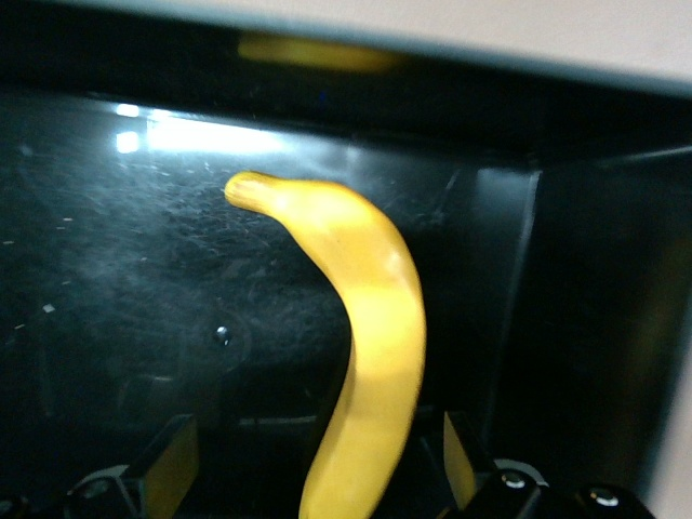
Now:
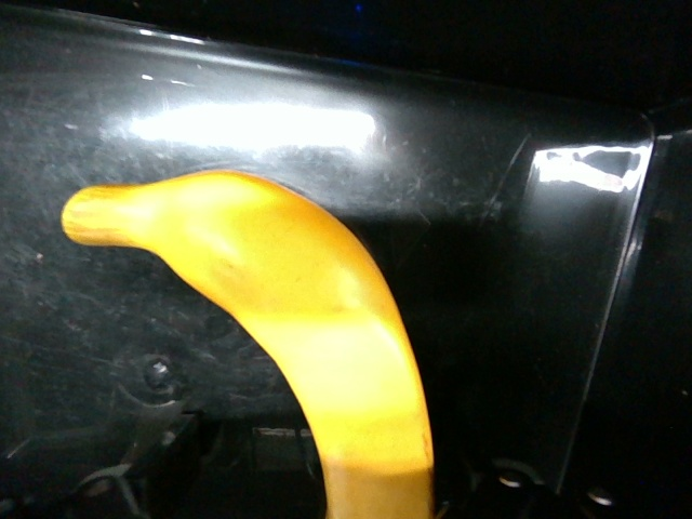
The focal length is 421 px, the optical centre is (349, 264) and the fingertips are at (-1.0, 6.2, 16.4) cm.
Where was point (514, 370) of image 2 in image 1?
[456, 321]
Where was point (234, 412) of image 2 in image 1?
[272, 359]
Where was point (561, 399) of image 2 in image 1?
[489, 339]
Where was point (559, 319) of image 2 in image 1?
[484, 286]
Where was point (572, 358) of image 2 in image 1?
[493, 311]
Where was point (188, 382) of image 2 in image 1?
[242, 339]
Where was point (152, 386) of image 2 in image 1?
[218, 343]
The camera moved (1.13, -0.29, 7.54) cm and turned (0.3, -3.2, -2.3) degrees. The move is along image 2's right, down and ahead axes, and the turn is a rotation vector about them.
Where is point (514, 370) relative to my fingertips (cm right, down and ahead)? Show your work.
Match in image 1: (456, 321)
Lens distortion: small
Without the rotation = (456, 321) rotated by (-0.3, 3.2, 2.3) degrees = (479, 329)
Parallax in y = 329 − 370 = -41 px
Pixels from centre = 329 − 264 = 65 px
Depth = (focal length × move down − pixels from centre × move ahead) ÷ parallax = (421 × (-0.29) − 65 × 7.54) ÷ (-41) = (-122.09 − 490.1) ÷ (-41) = -612.19 ÷ (-41) = 14.9 cm
Right of the camera = (x − centre x) × depth ÷ focal length = (514 − 349) × 14.9 ÷ 421 = 5.8 cm
Down from the camera = (y − centre y) × depth ÷ focal length = (370 − 264) × 14.9 ÷ 421 = 3.8 cm
Offset = (right, down, depth) − fingertips = (5.8, 3.8, 14.9) − (-1.0, 6.2, 16.4) = (6.8, -2.4, -1.5) cm
If I closed now, would that point be between the fingertips? no
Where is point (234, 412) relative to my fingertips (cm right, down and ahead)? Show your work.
Match in image 1: (272, 359)
Lens distortion: small
Without the rotation = (272, 359) rotated by (-0.3, 3.2, 2.3) degrees = (292, 358)
Parallax in x = 292 − 234 = 58 px
Pixels from centre = 292 − 349 = -57 px
Depth = (focal length × move right − pixels from centre × move ahead) ÷ parallax = (421 × 1.13 − (-57) × 7.54) ÷ 58 = (475.73 − (-429.78)) ÷ 58 = 905.51 ÷ 58 = 15.6 cm
Right of the camera = (x − centre x) × depth ÷ focal length = (234 − 349) × 15.6 ÷ 421 = -4.3 cm
Down from the camera = (y − centre y) × depth ÷ focal length = (412 − 264) × 15.6 ÷ 421 = 5.5 cm
Offset = (right, down, depth) − fingertips = (-4.3, 5.5, 15.6) − (-1.0, 6.2, 16.4) = (-3.3, -0.7, -0.8) cm
If I closed now, would that point be between the fingertips? maybe
